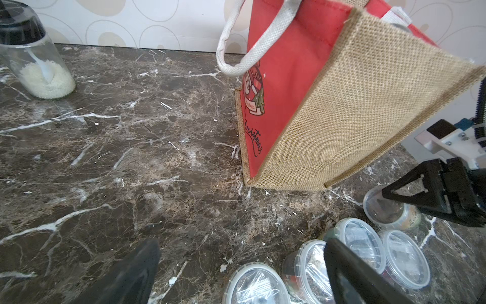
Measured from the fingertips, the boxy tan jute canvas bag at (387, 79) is 19.2 cm away.
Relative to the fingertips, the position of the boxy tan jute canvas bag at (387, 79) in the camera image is higher.
